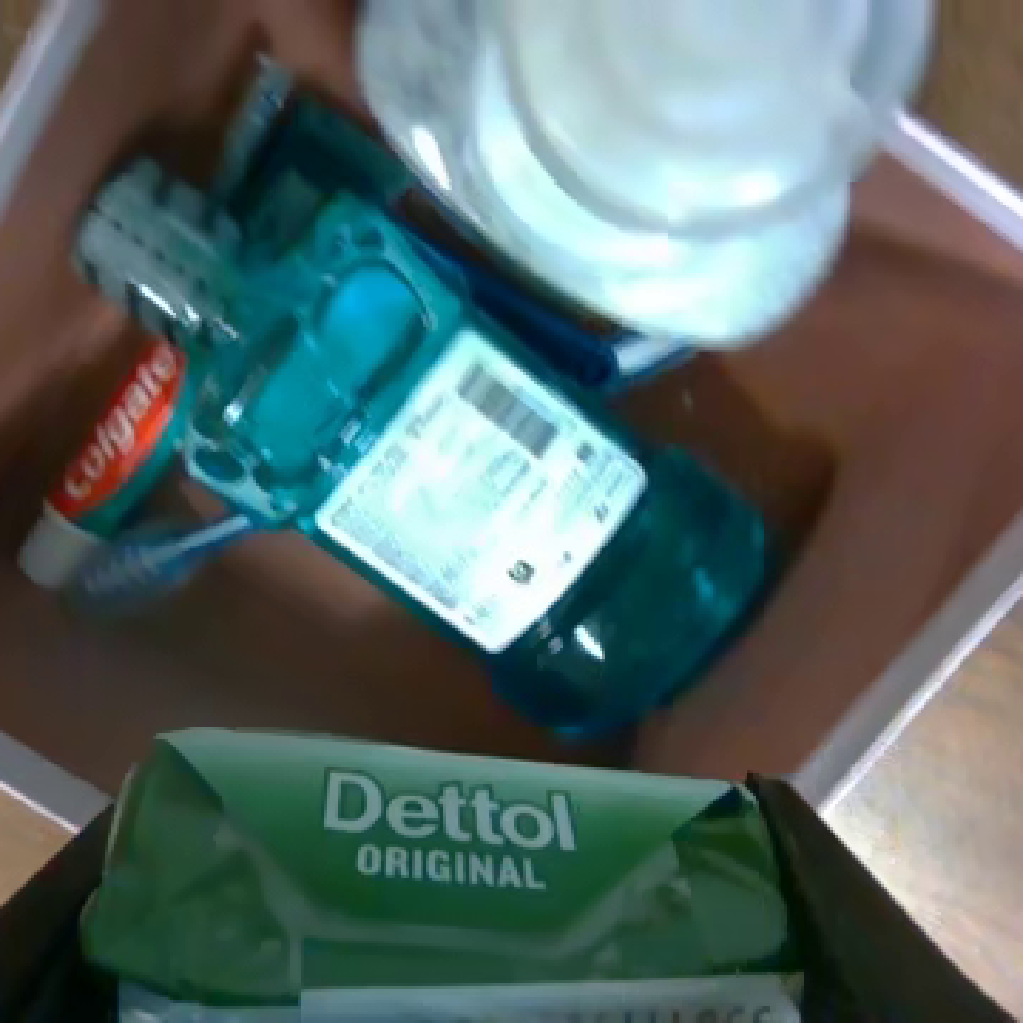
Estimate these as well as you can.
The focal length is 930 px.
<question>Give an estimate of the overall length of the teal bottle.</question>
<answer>~6 inches.</answer>
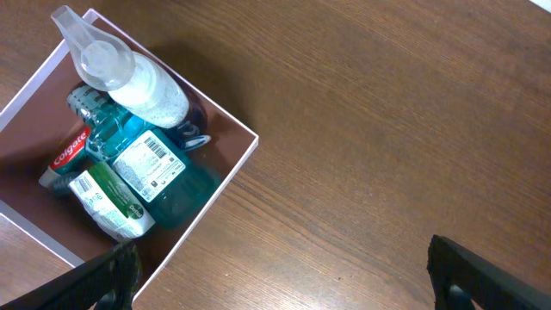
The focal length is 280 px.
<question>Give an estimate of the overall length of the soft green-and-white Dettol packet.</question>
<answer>~3 inches.</answer>
